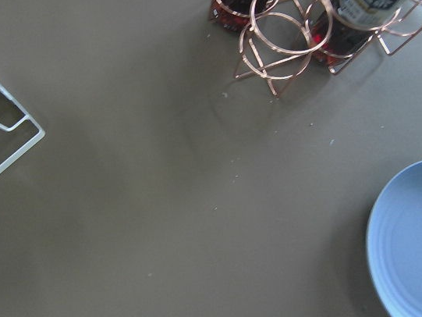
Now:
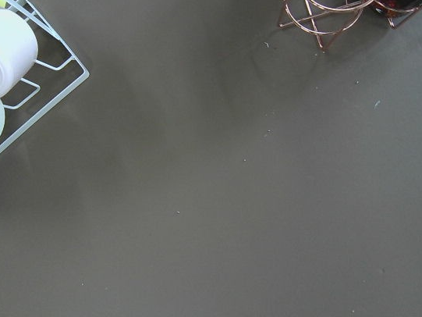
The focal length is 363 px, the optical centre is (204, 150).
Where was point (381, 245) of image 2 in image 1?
[360, 279]
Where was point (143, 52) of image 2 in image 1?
[103, 108]
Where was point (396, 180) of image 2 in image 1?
[362, 212]
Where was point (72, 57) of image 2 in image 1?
[26, 117]
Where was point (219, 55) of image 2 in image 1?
[180, 107]
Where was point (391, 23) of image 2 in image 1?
[332, 71]
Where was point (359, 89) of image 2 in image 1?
[314, 130]
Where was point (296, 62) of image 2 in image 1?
[254, 109]
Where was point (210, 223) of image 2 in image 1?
[188, 280]
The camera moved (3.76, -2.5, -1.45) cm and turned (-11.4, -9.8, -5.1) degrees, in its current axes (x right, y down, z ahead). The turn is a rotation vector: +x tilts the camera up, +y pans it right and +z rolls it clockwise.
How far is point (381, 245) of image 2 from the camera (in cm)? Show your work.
Same point in image 1: (360, 279)
Lens distortion: small
Corrected for the turn = (360, 279) rotated by (11.4, 9.8, 5.1) degrees = (419, 226)
Shift in x = 419 - 381 = 38 px
Pixels from centre = 419 - 204 = 215 px
Depth = (focal length * move right - pixels from centre * move ahead) / shift = (363 * 3.76 - 215 * (-1.45)) / 38 = (1364.88 - (-311.75)) / 38 = 1676.63 / 38 = 44.1 cm
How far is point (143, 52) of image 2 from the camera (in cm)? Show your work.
Same point in image 1: (103, 108)
Lens distortion: small
Corrected for the turn = (103, 108) rotated by (11.4, 9.8, 5.1) degrees = (172, 28)
Shift in x = 172 - 143 = 29 px
Pixels from centre = 172 - 204 = -32 px
Depth = (focal length * move right - pixels from centre * move ahead) / shift = (363 * 3.76 - (-32) * (-1.45)) / 29 = (1364.88 - 46.4) / 29 = 1318.48 / 29 = 45.5 cm
